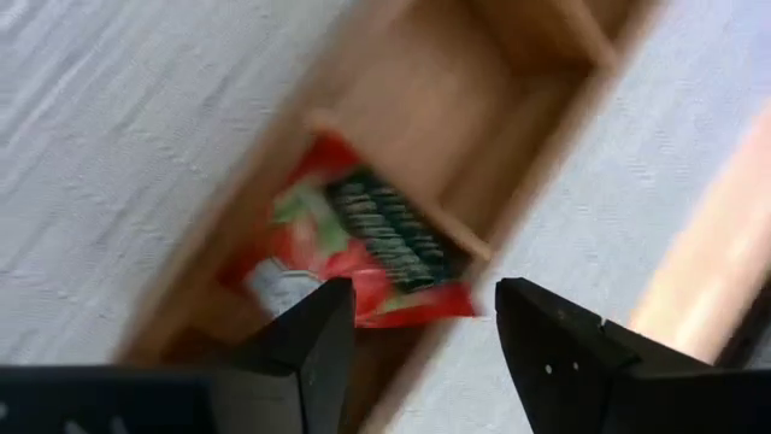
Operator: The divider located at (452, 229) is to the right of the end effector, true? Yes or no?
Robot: Yes.
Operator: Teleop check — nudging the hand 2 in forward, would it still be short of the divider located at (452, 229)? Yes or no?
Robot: No.
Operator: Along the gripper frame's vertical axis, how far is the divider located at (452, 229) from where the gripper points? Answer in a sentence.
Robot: Seen from the wrist camera, the divider located at (452, 229) sits off the gripper axis vertically, at 0.3 in up.
